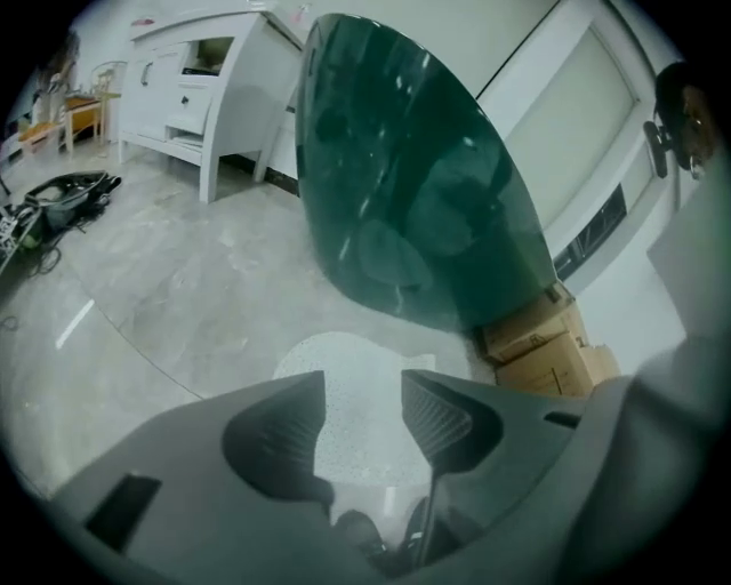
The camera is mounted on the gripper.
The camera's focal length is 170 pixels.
Input: please estimate depth for the dark green curved panel at pixel (410, 171)
Output: ~0.280 meters
Input: How much distance lies between the mat at pixel (355, 399) and the dark green curved panel at pixel (410, 171), point to point?
Output: ~0.552 meters
Input: Given the mat at pixel (355, 399) and the spot at (230, 190), return the one closer to the camera.
Output: the mat at pixel (355, 399)
Input: Tell me how far it is between the spot at (354, 382) and the spot at (271, 327).
Output: ~0.282 meters
Input: Which object lies further away from the lens, the spot at (271, 327) or the spot at (337, 327)?
Output: the spot at (337, 327)
Input: Taking depth into account, what's the distance between the spot at (418, 335) and the spot at (230, 190)?
Output: ~1.219 meters
